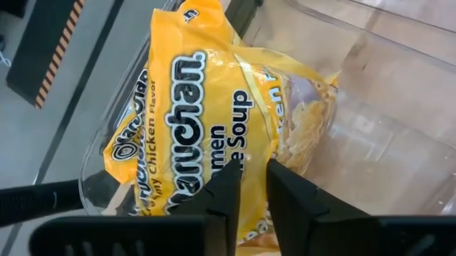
[request] You're trying to reach the yellow-orange packet seen at (214, 121). Move left or right?
A: left
B: right
[reply] A
[request] In this wrist-cam shot, should you move up or down to point straight at the yellow-orange packet seen at (214, 121)?
A: down
B: up
[reply] B
[request] How much further along its pointing direction must the tool tip go to reach the level of the yellow-orange packet seen at (214, 121)?
[reply] 5 millimeters
